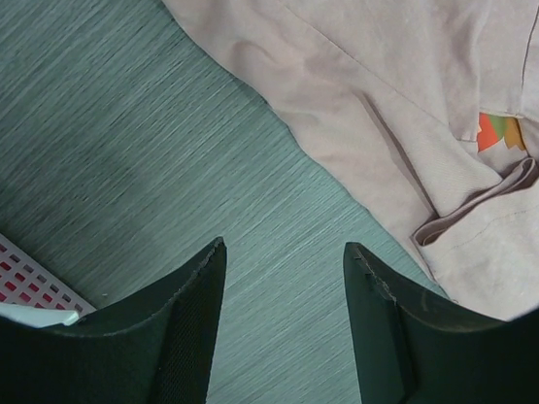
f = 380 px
Looking at the picture, is the white basket located at (16, 280) down or up from the pink cloth located at (380, 60)? Just say which.
Answer: Down.
in this photo, which way does the pink cloth located at (380, 60) have to slide to end up at the white basket located at (16, 280): right or left?
Answer: Left.
